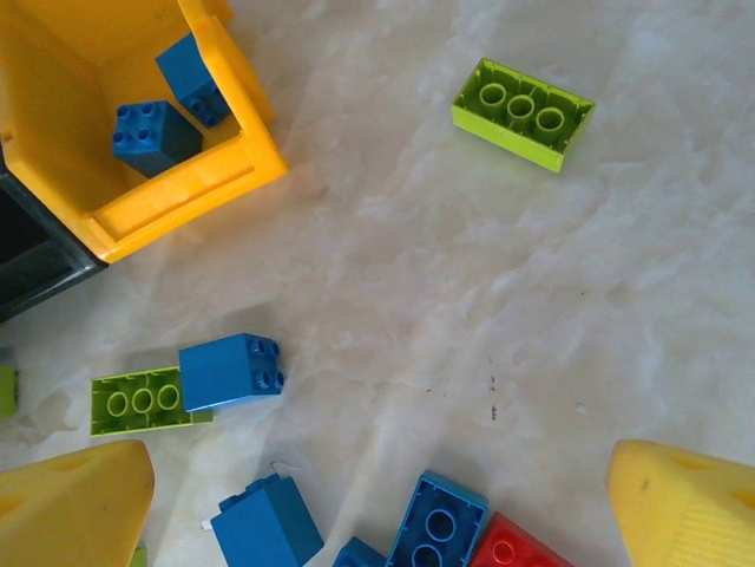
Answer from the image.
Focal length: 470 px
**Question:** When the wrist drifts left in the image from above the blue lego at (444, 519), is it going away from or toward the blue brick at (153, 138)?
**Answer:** Toward.

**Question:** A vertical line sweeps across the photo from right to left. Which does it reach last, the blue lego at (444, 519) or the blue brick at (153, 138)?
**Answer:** The blue brick.

